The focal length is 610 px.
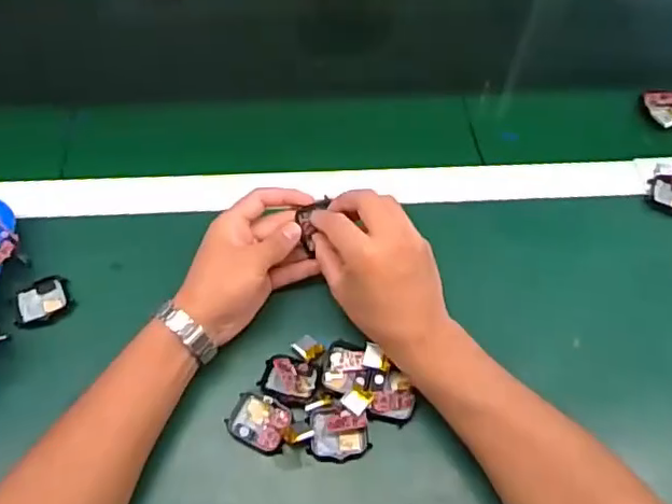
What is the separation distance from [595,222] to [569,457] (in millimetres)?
243

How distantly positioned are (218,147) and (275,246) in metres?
0.405

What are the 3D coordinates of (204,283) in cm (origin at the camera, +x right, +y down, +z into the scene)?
(-9.8, 2.4, 45.7)

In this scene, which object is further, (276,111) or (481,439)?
(276,111)

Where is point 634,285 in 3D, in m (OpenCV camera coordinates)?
(0.263, 0.030, 0.540)

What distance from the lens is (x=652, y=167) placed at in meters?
0.587

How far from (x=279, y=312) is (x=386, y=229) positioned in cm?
13.3

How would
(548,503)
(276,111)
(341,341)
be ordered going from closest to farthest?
1. (548,503)
2. (341,341)
3. (276,111)

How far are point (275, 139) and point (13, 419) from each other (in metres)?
0.505

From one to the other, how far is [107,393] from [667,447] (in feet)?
1.499

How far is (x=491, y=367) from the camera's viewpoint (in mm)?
430

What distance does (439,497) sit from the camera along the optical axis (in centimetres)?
45.1

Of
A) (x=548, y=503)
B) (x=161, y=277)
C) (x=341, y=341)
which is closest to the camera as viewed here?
(x=548, y=503)

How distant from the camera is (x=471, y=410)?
423 mm

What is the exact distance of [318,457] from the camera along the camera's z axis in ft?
1.488

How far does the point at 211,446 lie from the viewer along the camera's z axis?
456mm

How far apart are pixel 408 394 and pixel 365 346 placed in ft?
0.165

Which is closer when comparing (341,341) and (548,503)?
(548,503)

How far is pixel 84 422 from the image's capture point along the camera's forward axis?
419 millimetres

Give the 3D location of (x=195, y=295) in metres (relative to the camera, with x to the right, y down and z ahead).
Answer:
(-0.104, 0.032, 0.454)

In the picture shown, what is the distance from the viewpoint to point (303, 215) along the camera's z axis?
19.63 inches

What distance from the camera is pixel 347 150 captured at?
890mm

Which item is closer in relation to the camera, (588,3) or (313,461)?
(313,461)
